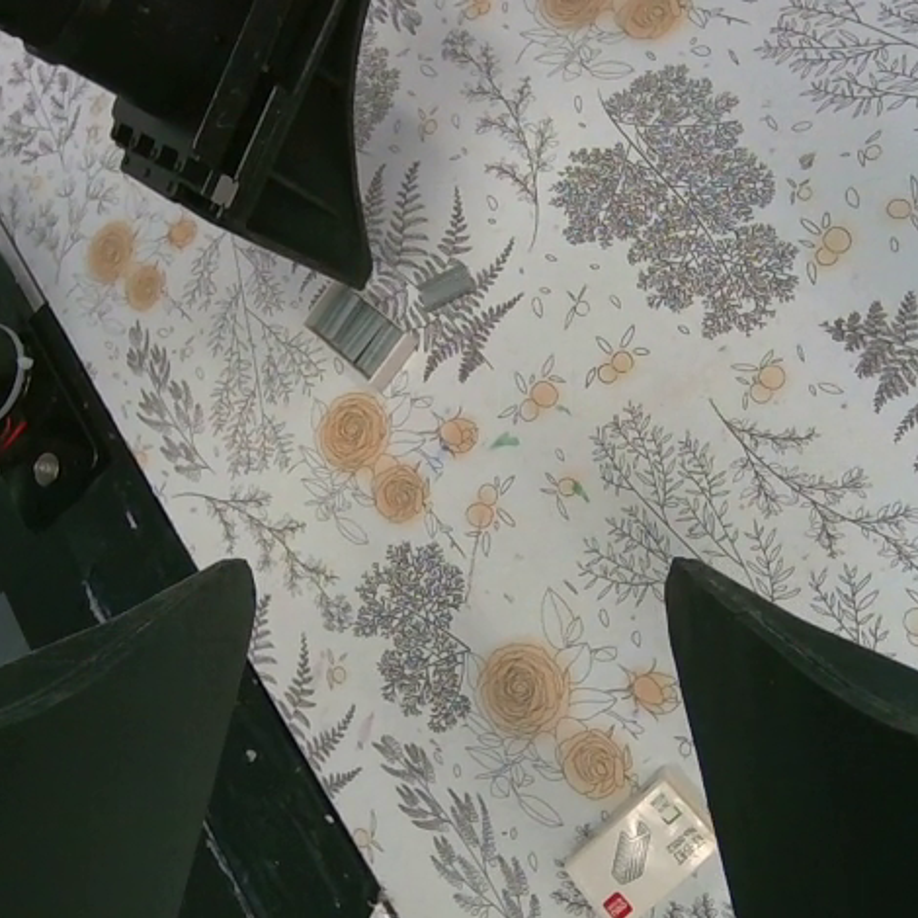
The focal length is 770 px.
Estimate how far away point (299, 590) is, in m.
0.378
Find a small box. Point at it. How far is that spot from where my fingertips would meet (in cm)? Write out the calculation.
Where the fingertips would meet: at (458, 576), depth ≈ 14.9 cm
Small box: at (657, 838), depth ≈ 28.3 cm
Ahead = object depth - fingertip depth = 28.3 - 14.9 = 13.4 cm
Right of the fingertips ≈ 7.3 cm
Down from the fingertips ≈ 11.5 cm
Straight-line distance = sqrt(ahead^2 + right^2 + down^2) = sqrt(13.4^2 + 7.3^2 + 11.5^2) = 19.1 cm
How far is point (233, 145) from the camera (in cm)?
24.6
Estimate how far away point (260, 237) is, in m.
0.274
